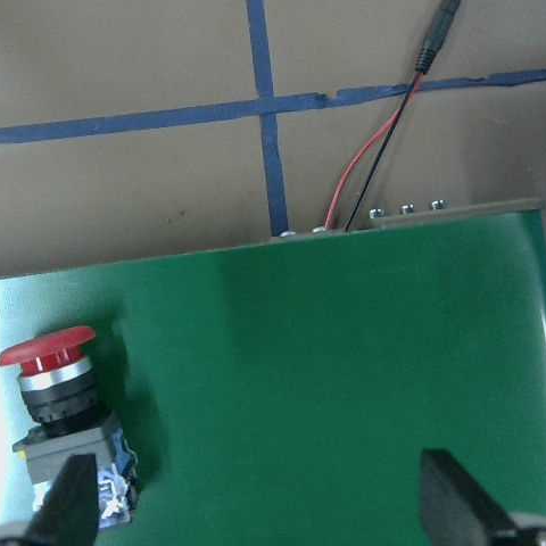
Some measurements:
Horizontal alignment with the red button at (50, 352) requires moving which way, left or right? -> Left
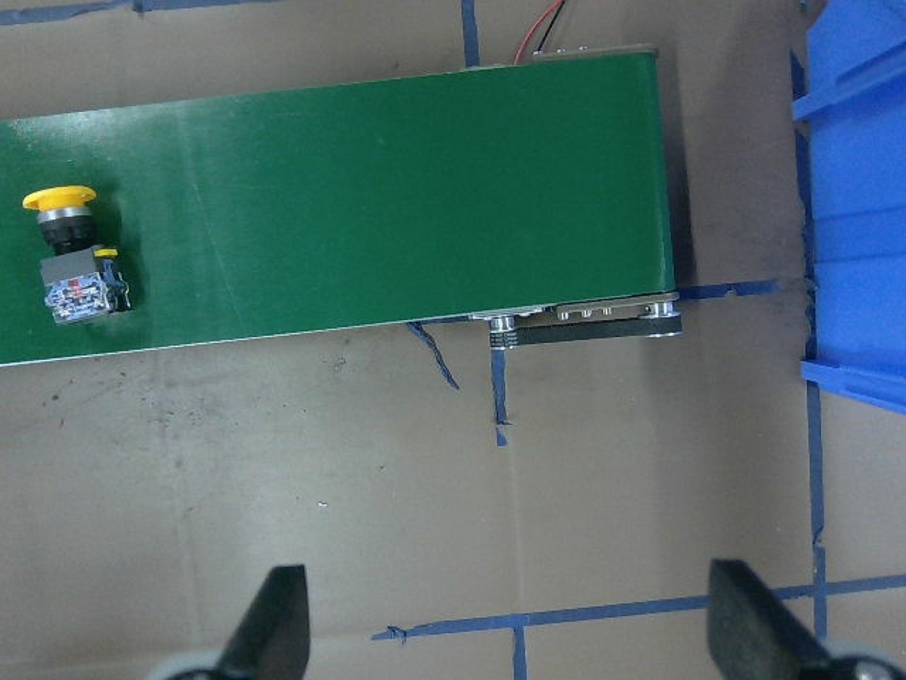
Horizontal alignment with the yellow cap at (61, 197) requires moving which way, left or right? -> Left
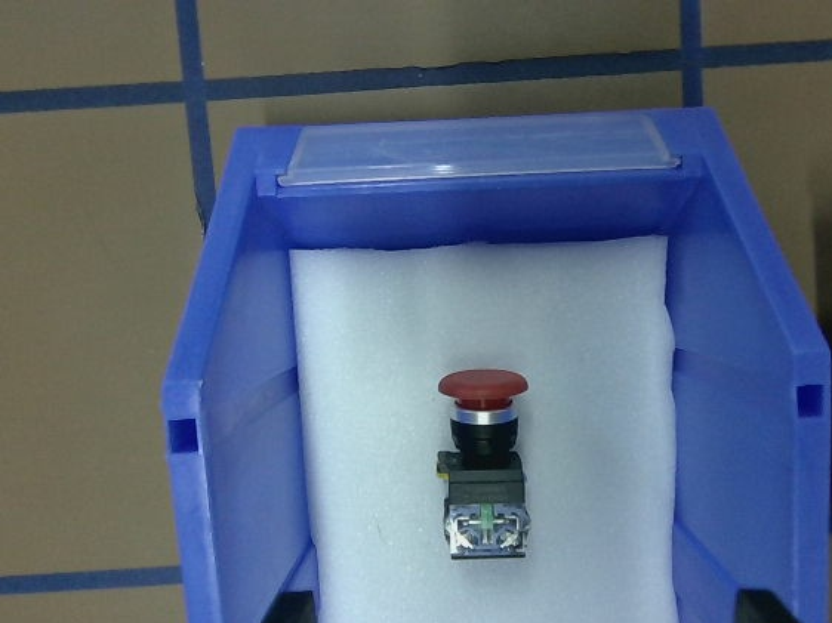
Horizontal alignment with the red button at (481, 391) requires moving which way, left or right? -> Left
